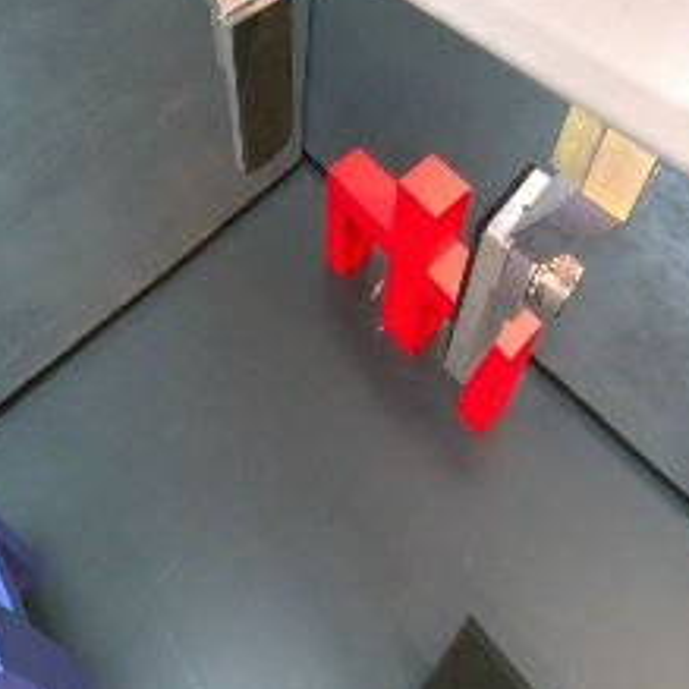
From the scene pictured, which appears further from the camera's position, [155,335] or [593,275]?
[155,335]

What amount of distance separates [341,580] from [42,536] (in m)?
0.179

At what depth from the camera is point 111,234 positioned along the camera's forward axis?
34.7 centimetres

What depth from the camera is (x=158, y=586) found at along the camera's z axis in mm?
276

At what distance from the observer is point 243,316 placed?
364 millimetres

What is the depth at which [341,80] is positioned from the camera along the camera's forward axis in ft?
1.361

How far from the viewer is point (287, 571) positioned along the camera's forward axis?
0.283 metres

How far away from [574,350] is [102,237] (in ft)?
1.093

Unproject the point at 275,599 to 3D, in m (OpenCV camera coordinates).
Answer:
(-0.039, 0.107, 0.276)

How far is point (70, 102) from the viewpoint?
328 mm

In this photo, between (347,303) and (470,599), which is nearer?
(470,599)

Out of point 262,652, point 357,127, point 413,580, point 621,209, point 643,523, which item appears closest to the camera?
point 621,209

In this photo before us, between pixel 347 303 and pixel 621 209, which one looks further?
pixel 347 303

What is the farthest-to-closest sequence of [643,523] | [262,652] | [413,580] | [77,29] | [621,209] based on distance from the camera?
[77,29] > [643,523] > [413,580] > [262,652] > [621,209]

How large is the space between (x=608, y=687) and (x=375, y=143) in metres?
0.316

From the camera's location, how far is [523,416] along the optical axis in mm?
335

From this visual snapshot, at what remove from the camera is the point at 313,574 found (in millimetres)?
283

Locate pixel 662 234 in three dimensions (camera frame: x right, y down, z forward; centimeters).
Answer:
(19.4, -5.1, 30.6)

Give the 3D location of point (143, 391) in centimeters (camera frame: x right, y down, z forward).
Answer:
(-13.8, 2.4, 33.2)

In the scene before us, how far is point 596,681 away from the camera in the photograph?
0.869 feet

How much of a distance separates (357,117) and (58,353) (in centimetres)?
26.8

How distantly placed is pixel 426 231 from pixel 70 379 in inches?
9.90

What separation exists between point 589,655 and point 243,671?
0.186 m
